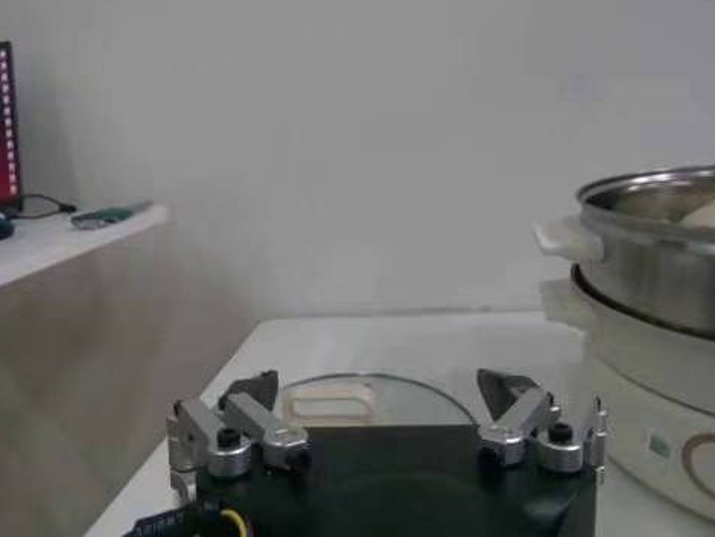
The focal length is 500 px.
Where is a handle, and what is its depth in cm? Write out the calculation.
Position in the image: (566, 241)
Edges: (537, 242), (600, 237)
Size in the image = √((600 − 537)² + (242 − 237)²) = 63 px
Real size ≈ 4.7 cm
Depth = focal length × real size ÷ size in the image = 500 × 4.7 ÷ 63 = 37.3 cm
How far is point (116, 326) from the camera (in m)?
0.882
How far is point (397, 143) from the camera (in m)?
0.713
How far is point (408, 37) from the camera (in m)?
0.668
